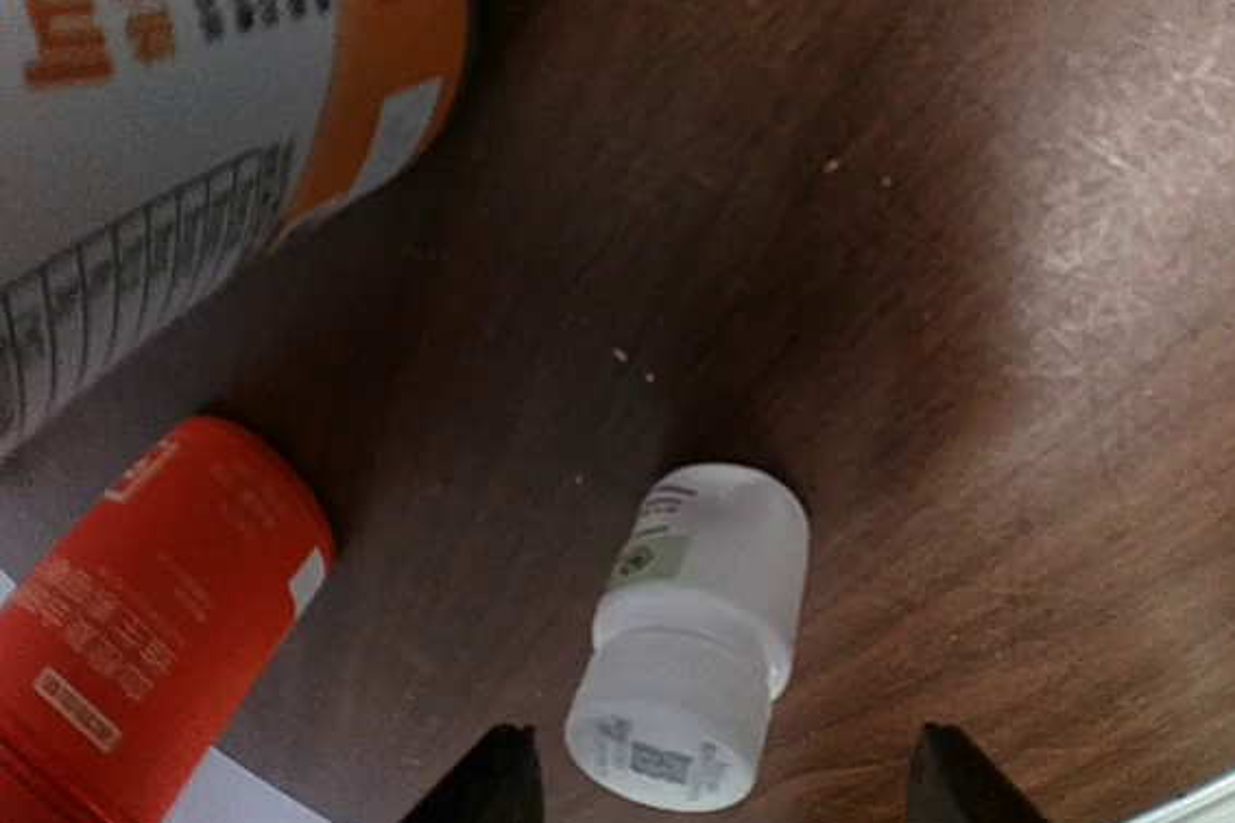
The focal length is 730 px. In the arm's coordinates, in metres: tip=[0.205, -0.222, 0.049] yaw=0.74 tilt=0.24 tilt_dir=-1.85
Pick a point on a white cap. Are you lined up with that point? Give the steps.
White cap: pixel (670, 708)
Spot straight below the gripper: (726, 766)
Error right in the picture ≈ -0.006 m
Error up in the picture ≈ 0.017 m
Picture right, in the arm's axes = (cos(yaw), sin(yaw)) = (cos(0.74), sin(0.74)) = (0.738, 0.674)
Picture up, in the arm's axes = (-sin(yaw), cos(yaw)) = (-0.674, 0.738)
Move = error right * picture right + error up * picture up = -0.006 * (0.738, 0.674) + 0.017 * (-0.674, 0.738) = (-0.016, 0.009) m
Target = tip + move = (0.205, -0.222) + (-0.016, 0.009) = (0.189, -0.213) m
Length of the move = sqrt((-0.016)^2 + 0.009^2) = 0.018 m
Lined up (within 0.02 m)? 0.018 < 0.02, so yes
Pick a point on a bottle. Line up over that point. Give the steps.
Bottle: pixel (694, 625)
Spot straight below the gripper: (726, 766)
Error right in the picture ≈ -0.006 m
Error up in the picture ≈ 0.018 m
Picture right, in the arm's axes = (cos(yaw), sin(yaw)) = (cos(0.74), sin(0.74)) = (0.738, 0.674)
Picture up, in the arm's axes = (-sin(yaw), cos(yaw)) = (-0.674, 0.738)
Move = error right * picture right + error up * picture up = -0.006 * (0.738, 0.674) + 0.018 * (-0.674, 0.738) = (-0.017, 0.009) m
Target = tip + move = (0.205, -0.222) + (-0.017, 0.009) = (0.188, -0.213) m
Length of the move = sqrt((-0.017)^2 + 0.009^2) = 0.019 m
Lined up already (within 0.02 m)? 0.019 < 0.02, so yes
